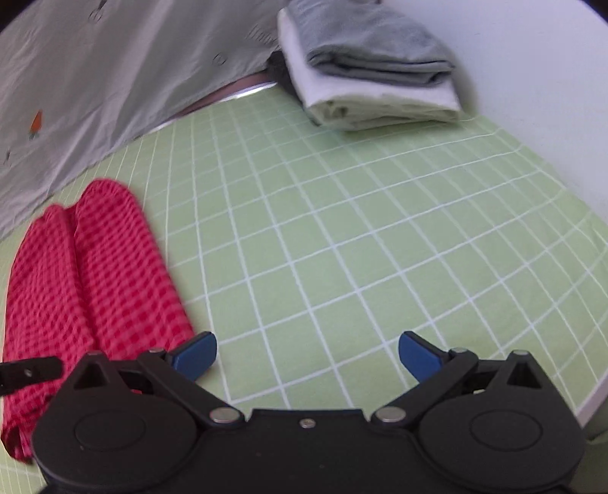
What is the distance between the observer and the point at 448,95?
0.309 m

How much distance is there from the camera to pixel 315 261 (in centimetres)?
23.2

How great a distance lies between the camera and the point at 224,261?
0.244m

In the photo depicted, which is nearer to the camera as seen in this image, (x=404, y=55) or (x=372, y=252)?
(x=372, y=252)

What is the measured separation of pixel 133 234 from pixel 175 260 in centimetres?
7.8

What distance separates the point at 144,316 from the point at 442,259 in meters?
0.258

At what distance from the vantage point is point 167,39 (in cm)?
35.5

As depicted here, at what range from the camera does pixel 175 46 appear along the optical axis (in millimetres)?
374

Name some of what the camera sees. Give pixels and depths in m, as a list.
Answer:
- pale grey sheet [113,76]: 0.361 m
- light green mat [361,236]: 0.241 m

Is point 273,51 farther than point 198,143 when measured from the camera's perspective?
Yes

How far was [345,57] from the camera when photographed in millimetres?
259

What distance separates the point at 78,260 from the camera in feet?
0.895

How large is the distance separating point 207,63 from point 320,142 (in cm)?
33.1

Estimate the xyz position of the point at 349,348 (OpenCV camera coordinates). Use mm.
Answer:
(25, 60, 186)

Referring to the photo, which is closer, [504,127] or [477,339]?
[477,339]

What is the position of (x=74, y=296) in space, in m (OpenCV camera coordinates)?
(-0.254, 0.038, 0.223)

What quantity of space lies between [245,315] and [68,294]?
21.4 cm

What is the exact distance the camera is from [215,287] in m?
0.230
